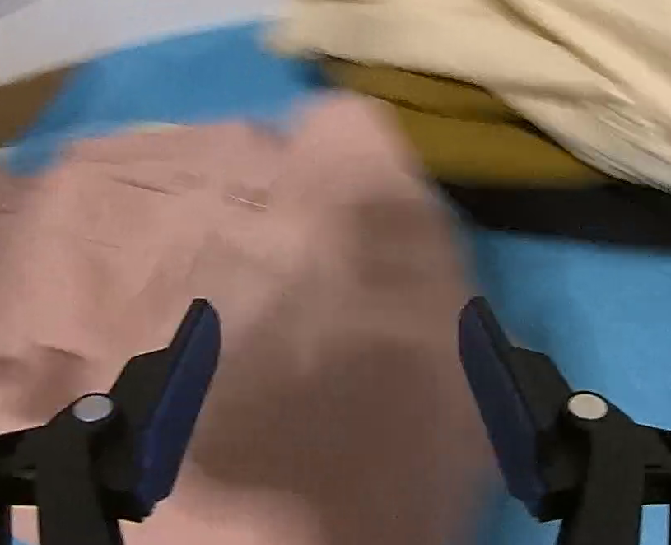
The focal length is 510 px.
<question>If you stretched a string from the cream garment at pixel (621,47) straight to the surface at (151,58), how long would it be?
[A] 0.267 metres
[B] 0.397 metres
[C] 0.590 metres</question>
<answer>B</answer>
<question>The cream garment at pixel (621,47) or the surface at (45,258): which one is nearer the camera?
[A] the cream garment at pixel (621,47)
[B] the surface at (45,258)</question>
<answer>A</answer>
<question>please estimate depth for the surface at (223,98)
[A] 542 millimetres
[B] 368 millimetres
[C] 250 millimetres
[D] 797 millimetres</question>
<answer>B</answer>
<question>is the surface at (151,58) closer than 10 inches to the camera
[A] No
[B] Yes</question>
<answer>A</answer>
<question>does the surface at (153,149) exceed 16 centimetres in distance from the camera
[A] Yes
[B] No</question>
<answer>A</answer>
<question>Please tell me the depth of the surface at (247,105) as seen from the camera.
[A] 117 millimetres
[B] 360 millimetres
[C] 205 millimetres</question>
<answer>B</answer>
